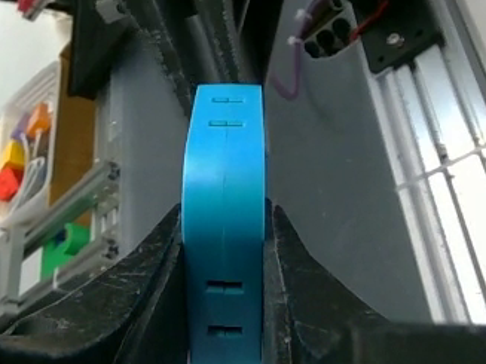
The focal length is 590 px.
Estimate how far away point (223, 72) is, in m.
0.18
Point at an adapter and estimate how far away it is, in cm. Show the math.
Pixel: (225, 251)
Endpoints: (182, 233), (263, 233)
Size in the image = 263 − 182 = 81 px
Physical size ≈ 1.6 cm
Distance = focal length × physical size / size in the image = 590 × 1.6 / 81 = 11.7 cm
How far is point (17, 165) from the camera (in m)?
1.35
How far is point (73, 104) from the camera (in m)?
1.21
